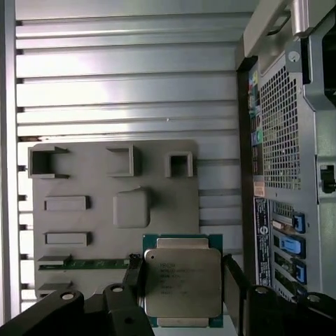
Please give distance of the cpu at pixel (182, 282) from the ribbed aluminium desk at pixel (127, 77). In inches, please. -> ~11.6 inches
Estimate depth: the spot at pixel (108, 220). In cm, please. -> ~36.0 centimeters
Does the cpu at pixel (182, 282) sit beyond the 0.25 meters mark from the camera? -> no
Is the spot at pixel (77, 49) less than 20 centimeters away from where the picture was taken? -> no
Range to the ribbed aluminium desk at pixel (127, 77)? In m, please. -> ~0.373 meters
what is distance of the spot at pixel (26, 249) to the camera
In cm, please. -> ~36.7 centimeters
